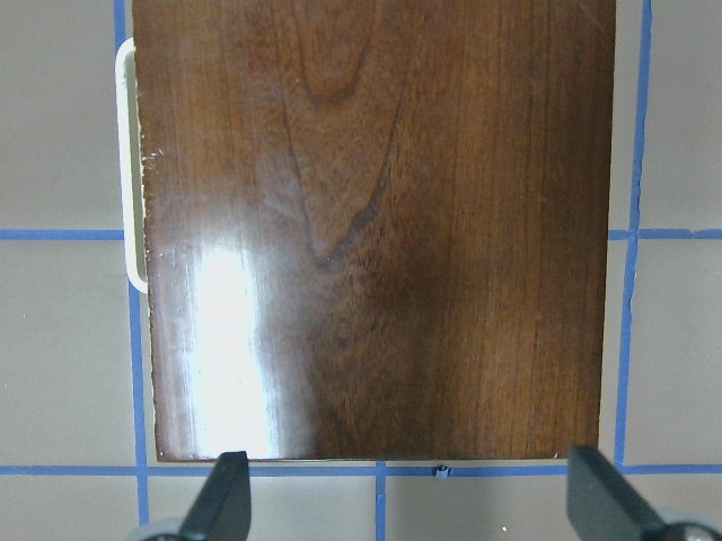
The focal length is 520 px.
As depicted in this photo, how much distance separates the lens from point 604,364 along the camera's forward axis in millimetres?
521

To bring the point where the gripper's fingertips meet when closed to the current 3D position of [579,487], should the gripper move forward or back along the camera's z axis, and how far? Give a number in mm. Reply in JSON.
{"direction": "back", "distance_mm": 23}

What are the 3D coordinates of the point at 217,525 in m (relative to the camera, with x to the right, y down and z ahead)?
(-0.032, 0.056, 0.115)

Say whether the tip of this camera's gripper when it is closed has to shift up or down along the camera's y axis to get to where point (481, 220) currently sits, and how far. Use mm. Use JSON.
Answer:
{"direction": "up", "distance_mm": 86}

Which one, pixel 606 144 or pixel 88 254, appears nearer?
pixel 606 144

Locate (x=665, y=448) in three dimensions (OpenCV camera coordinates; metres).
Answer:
(0.308, 0.180, 0.533)

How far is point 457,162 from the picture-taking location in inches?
11.24

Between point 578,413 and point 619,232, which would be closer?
point 578,413

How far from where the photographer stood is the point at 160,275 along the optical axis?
0.292 meters

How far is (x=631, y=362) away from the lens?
52.2 centimetres

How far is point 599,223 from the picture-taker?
11.29 inches

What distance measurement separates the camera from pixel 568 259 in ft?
0.949

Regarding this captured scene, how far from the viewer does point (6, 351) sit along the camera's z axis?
51.2 cm

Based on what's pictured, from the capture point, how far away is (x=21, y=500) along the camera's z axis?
529 millimetres

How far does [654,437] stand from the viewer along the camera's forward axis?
0.532 meters

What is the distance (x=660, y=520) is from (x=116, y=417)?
52.0 centimetres

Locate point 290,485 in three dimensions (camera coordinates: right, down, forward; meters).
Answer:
(-0.074, 0.215, 0.528)

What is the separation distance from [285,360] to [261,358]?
1.4cm

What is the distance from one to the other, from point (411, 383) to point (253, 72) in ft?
0.631

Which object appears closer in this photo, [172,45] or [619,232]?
[172,45]

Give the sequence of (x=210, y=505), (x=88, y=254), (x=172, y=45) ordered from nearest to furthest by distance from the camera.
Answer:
(x=210, y=505) → (x=172, y=45) → (x=88, y=254)

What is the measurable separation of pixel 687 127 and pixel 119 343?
58.6 cm

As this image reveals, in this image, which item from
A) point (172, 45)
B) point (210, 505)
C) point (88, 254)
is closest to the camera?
point (210, 505)

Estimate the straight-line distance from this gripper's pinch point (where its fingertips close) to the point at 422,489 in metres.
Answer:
0.407

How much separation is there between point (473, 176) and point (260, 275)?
130 mm

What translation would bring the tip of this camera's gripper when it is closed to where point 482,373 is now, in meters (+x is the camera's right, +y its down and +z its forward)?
(0.055, 0.000, 0.138)

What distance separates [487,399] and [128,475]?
405 millimetres
